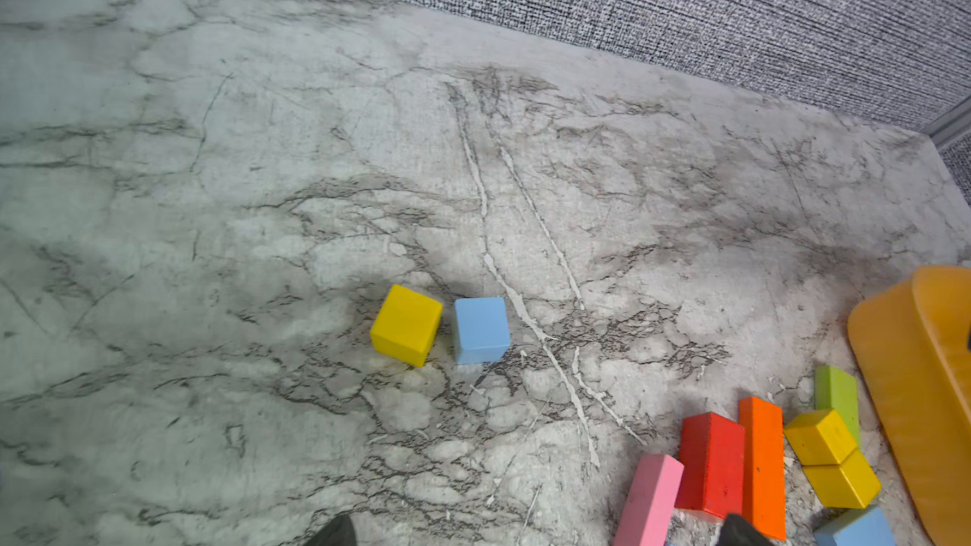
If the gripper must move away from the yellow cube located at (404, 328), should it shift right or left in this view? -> right
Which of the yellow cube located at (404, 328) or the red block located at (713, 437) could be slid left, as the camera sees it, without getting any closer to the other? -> the yellow cube
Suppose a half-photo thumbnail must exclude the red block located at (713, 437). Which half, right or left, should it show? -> left
